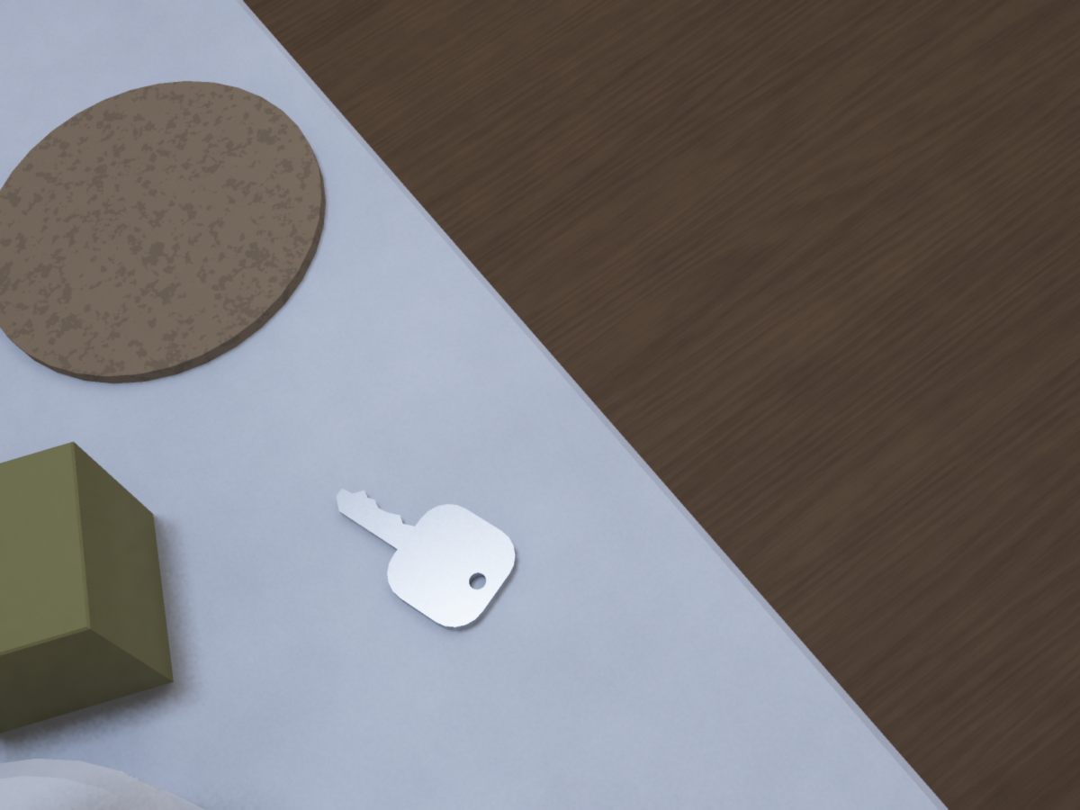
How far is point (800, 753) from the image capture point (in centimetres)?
25.5

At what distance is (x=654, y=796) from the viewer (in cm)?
25.5

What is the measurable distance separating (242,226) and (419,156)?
1.167m

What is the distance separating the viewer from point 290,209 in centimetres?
32.9

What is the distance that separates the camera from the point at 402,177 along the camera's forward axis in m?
1.457

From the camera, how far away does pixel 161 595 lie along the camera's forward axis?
28.7 cm

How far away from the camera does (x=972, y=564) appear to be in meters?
1.166

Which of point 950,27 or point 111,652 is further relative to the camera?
point 950,27

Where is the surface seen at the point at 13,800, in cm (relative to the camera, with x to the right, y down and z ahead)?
(-9.9, 7.5, 23.6)

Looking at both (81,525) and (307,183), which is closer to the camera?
(81,525)

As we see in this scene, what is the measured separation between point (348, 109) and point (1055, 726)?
40.39 inches

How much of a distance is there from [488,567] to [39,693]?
9.9cm

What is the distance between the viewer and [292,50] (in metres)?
1.570

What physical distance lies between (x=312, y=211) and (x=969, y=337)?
41.92 inches

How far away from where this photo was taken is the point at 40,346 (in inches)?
12.61

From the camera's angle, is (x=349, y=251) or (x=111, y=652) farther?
(x=349, y=251)

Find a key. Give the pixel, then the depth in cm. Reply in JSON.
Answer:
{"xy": [439, 559], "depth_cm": 28.1}

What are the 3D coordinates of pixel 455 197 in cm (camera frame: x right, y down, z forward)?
(-9.7, -23.8, 143.4)
